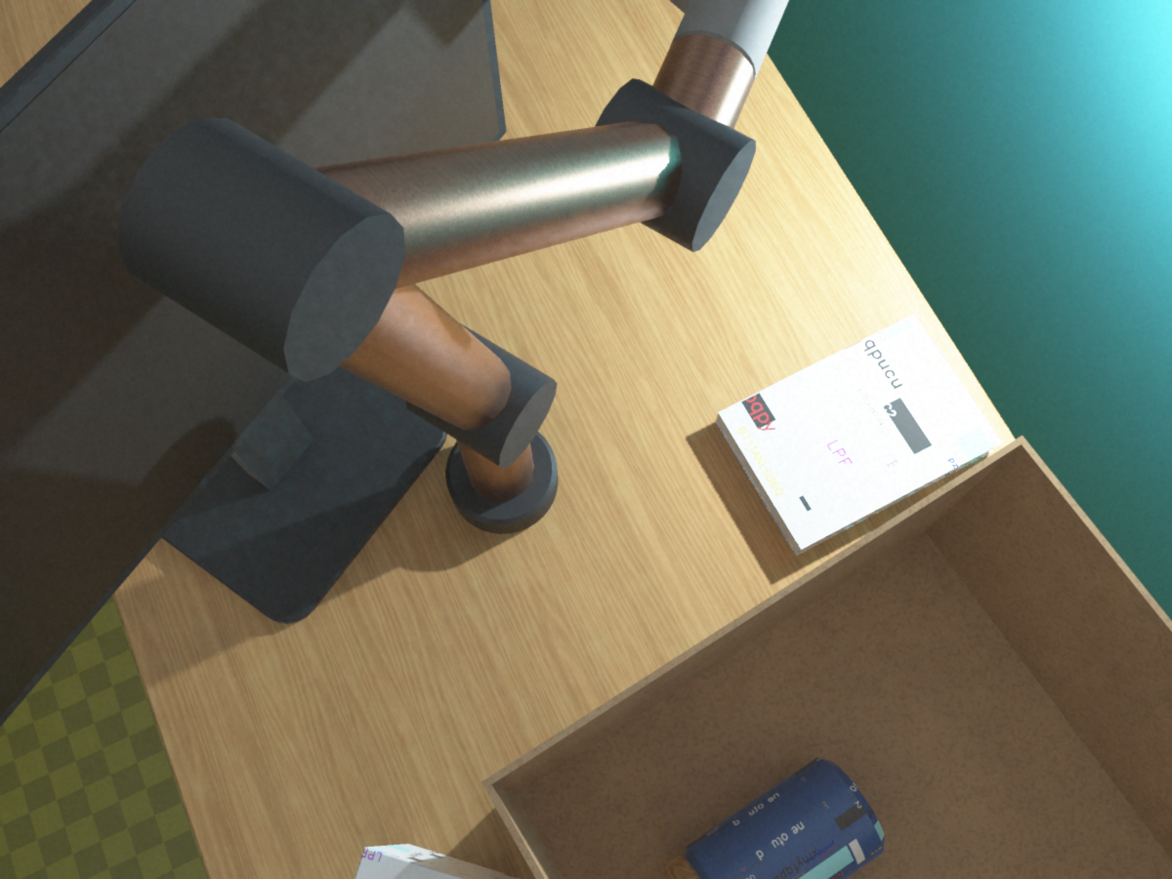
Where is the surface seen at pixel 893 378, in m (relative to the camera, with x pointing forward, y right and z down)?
(0.932, 0.259, -0.051)

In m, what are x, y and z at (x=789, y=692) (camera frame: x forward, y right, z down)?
(0.866, 0.160, 0.199)

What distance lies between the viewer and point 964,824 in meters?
0.833

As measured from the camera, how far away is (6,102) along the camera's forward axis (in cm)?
45.7

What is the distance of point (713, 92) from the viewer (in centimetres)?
60.9

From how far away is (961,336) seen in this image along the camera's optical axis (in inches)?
57.69

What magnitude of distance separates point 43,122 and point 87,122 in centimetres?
2.4

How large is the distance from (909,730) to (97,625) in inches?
48.39

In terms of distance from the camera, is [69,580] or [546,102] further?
[546,102]

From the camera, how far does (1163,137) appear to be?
3.219 ft

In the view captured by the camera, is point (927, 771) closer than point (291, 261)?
No

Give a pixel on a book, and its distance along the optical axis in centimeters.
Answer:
(856, 434), 91.6 centimeters

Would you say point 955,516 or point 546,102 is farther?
point 546,102

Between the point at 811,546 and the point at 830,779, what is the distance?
0.200 meters

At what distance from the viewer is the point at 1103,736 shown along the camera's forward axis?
0.818 meters

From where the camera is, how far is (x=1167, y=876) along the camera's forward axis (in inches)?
32.30

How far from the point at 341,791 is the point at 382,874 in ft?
0.626

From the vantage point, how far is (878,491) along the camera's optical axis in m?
0.899
